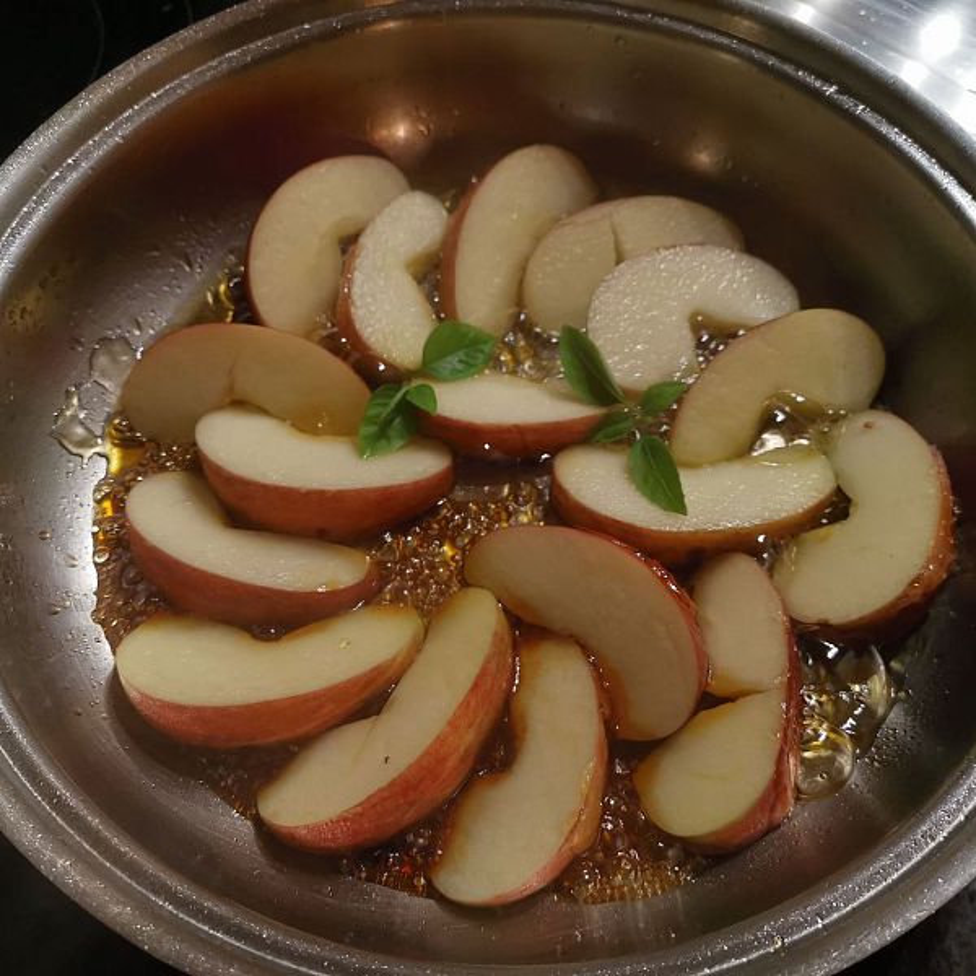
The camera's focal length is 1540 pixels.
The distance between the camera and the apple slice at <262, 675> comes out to 0.359 m.
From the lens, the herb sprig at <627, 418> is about 0.393 m away.
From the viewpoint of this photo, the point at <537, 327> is 0.422 m away.
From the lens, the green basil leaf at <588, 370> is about 0.394 m away.
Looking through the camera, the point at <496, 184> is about 0.431 m away.
